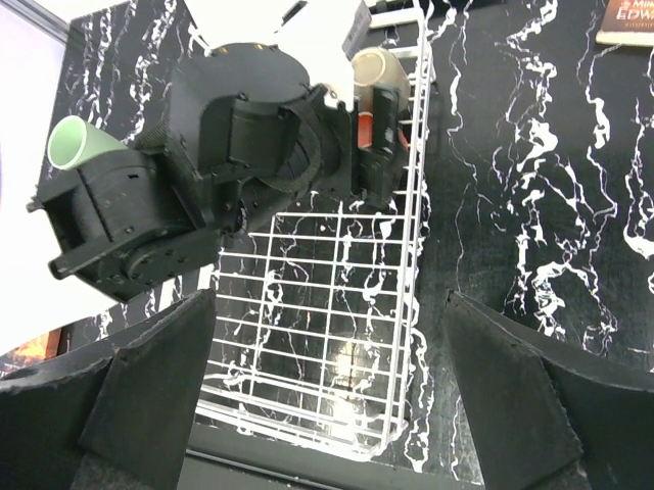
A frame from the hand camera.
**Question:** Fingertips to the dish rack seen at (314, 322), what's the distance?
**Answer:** ~13.2 inches

